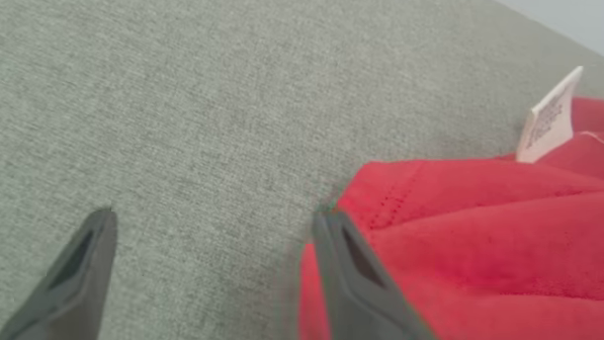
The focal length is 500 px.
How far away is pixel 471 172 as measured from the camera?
0.621 ft

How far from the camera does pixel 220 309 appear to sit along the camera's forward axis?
142 millimetres

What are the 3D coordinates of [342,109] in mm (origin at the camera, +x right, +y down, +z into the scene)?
(16, -25, 214)

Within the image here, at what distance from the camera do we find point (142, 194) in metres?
0.152

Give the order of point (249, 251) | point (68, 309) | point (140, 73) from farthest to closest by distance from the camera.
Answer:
point (140, 73), point (249, 251), point (68, 309)

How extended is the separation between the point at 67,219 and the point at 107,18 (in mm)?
95

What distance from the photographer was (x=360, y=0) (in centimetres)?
28.4

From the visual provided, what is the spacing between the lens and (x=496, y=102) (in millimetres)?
268

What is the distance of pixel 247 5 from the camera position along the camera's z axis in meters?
0.235

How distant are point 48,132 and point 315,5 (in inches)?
6.20

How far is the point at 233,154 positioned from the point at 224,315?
2.36 inches

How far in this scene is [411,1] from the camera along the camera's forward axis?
313 mm

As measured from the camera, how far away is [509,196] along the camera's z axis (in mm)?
184

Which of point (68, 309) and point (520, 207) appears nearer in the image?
point (68, 309)

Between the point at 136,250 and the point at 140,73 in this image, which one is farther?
the point at 140,73

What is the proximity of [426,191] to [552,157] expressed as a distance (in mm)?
64

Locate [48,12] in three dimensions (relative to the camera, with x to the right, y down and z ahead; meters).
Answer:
(-0.099, -0.063, 0.181)

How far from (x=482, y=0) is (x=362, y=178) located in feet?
0.793

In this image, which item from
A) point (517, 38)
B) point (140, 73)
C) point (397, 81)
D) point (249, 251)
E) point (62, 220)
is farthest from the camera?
point (517, 38)

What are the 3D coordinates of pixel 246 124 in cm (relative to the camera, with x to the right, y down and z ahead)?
(-2.1, -1.7, 18.6)

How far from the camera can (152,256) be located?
0.142m

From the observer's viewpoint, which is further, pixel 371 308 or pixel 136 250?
pixel 136 250

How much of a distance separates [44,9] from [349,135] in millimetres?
132
